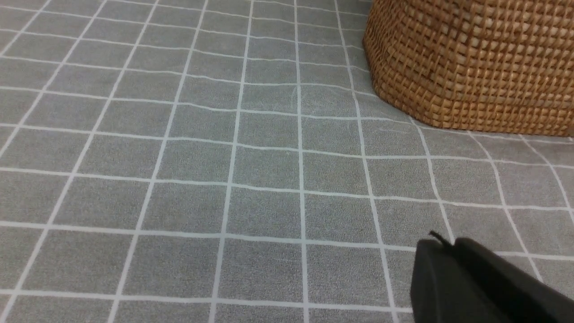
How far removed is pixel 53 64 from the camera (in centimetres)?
33.7

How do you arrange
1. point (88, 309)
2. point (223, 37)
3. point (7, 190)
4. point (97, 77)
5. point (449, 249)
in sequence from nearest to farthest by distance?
point (449, 249)
point (88, 309)
point (7, 190)
point (97, 77)
point (223, 37)

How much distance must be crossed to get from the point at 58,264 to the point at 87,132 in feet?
0.354

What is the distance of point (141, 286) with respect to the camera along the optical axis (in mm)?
210

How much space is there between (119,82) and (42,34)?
10.4cm

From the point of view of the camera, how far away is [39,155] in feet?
0.867

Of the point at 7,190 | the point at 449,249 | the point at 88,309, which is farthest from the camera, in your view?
the point at 7,190

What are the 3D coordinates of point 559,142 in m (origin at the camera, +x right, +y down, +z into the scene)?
(0.233, -0.020, 0.351)

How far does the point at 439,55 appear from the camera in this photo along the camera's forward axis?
30.9 centimetres

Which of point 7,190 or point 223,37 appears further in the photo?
point 223,37

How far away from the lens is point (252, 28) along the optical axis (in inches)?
16.90

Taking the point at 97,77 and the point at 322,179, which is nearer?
the point at 322,179

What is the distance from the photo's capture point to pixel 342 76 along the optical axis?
38.3cm

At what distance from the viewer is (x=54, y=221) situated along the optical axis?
0.231 metres

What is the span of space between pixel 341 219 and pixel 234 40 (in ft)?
0.766

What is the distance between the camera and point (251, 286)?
0.218m

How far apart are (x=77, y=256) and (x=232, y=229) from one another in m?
0.084

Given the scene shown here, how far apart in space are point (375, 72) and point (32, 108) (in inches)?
11.06

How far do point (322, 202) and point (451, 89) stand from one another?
14.3cm

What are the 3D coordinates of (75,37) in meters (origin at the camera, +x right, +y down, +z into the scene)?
(-0.196, -0.118, 0.372)

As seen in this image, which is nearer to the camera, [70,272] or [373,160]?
[70,272]

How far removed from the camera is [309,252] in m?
0.239

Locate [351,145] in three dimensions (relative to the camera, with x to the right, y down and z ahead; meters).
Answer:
(0.048, -0.016, 0.314)
